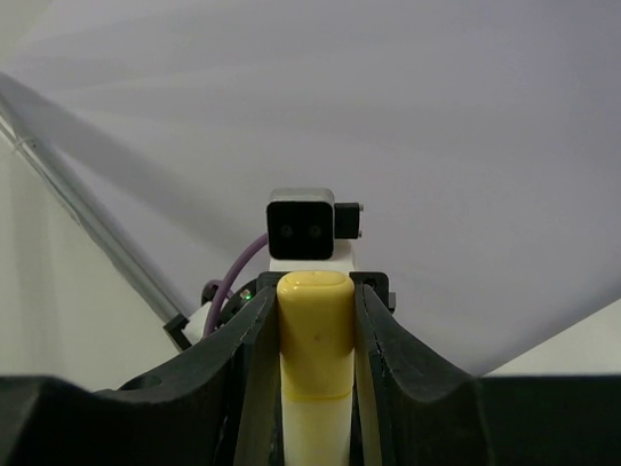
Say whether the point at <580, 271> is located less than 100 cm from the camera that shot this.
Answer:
yes
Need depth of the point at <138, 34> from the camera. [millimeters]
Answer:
739 mm
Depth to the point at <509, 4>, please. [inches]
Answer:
23.6 in
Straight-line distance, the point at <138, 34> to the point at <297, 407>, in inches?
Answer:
29.4 in
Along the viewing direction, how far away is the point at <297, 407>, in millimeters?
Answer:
152 mm
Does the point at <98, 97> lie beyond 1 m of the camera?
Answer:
no
